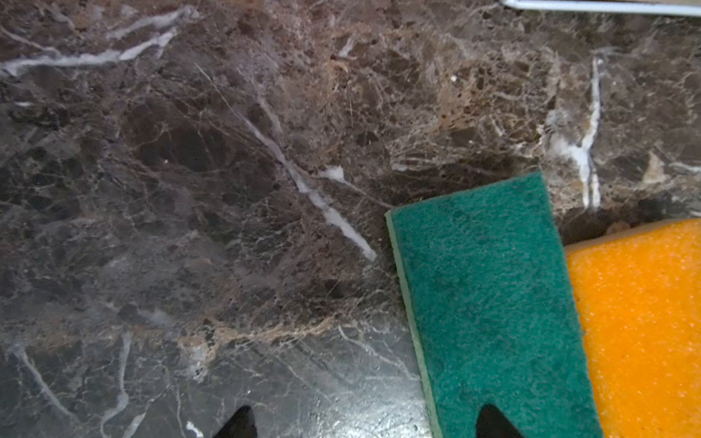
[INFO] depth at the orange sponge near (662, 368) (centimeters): 14.3
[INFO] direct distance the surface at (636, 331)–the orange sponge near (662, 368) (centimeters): 2.0
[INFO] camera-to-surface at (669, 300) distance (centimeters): 14.5
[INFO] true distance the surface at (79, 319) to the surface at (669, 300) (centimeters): 26.3
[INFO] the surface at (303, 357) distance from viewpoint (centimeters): 15.6
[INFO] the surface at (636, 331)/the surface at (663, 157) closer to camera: surface at (636, 331)
